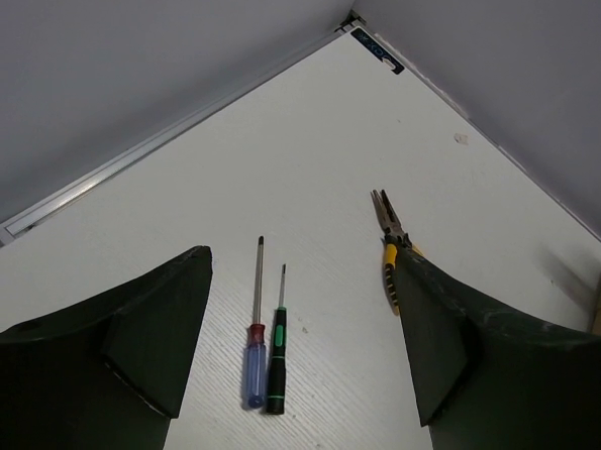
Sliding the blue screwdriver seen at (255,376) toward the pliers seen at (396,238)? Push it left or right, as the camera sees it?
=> Right.
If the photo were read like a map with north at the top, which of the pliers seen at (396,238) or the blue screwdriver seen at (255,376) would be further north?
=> The pliers.
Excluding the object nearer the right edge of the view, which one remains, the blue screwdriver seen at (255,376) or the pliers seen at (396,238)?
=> The blue screwdriver.
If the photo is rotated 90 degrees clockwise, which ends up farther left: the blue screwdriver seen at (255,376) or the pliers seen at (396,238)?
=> The blue screwdriver.
